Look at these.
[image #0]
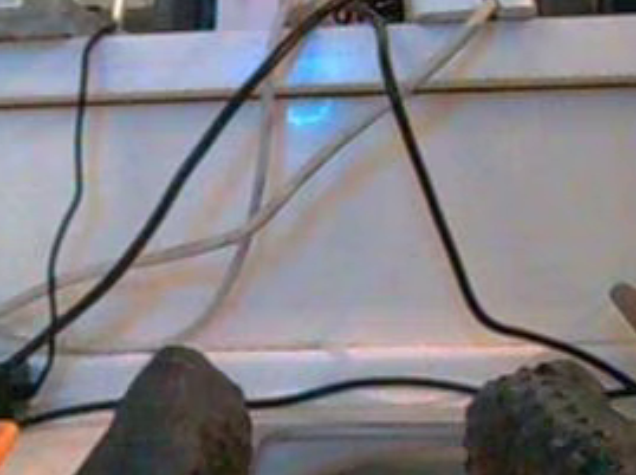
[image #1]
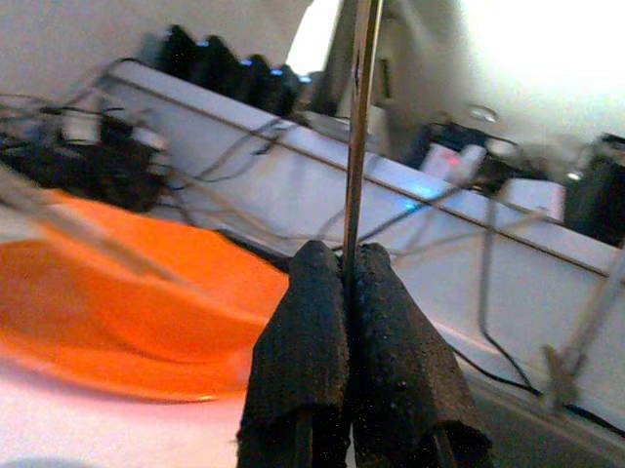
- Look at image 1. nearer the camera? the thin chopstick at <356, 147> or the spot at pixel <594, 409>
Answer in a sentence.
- It's the thin chopstick at <356, 147>.
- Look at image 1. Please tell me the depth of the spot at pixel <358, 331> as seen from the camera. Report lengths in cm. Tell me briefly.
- 7.2cm.
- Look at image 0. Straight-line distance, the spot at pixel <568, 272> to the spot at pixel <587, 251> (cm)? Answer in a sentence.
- I get 1.7cm.
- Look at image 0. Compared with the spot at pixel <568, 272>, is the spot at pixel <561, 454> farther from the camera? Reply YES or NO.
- NO
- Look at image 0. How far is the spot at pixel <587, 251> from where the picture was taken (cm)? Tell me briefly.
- Maybe 58.6cm.
